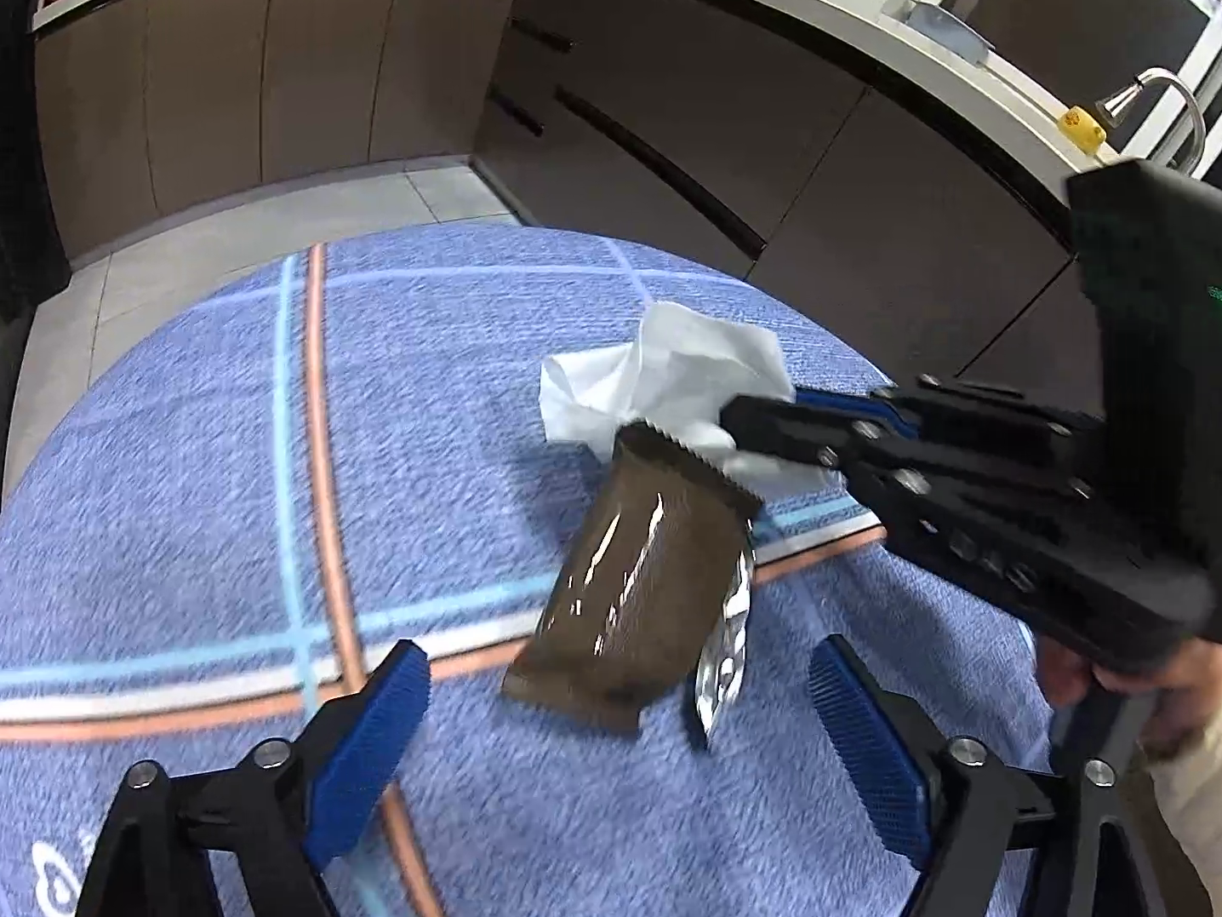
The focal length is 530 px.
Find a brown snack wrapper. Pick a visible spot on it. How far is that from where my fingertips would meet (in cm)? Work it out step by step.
Where the fingertips would meet: pixel (625, 644), depth: about 13.1 cm
Brown snack wrapper: pixel (636, 593), depth: about 13.0 cm
Ahead = object depth - fingertip depth = 13.0 - 13.1 = -0.1 cm
Right of the fingertips: about 0.3 cm
Down from the fingertips: about -1.3 cm
Straight-line distance = sqrt(ahead^2 + right^2 + down^2) = sqrt((-0.1)^2 + 0.3^2 + (-1.3)^2) = 1.3 cm
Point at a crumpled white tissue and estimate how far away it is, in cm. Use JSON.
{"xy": [670, 370], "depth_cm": 16.1}
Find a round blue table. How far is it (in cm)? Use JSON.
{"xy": [212, 464], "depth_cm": 13.5}
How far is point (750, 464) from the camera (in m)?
0.160
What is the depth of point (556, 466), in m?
0.184
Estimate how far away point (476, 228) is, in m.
0.236
